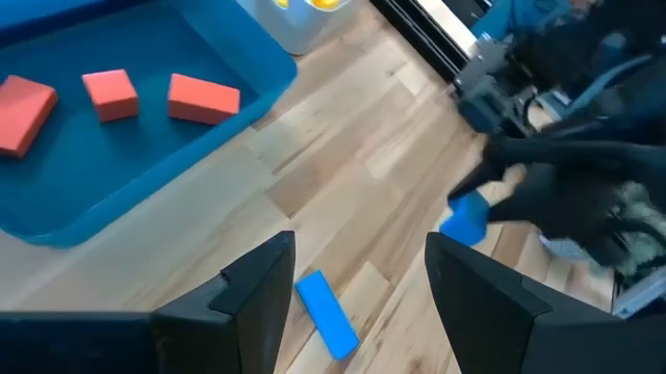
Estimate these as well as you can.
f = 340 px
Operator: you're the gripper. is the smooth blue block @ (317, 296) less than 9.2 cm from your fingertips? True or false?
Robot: False
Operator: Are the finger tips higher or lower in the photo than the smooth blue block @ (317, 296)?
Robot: Higher
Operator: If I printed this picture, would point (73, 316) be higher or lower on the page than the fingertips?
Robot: Lower
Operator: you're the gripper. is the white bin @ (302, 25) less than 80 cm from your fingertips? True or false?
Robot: True
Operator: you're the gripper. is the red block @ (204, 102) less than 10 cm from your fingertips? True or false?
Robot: False
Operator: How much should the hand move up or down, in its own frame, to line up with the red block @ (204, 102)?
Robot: Up 2.6 cm
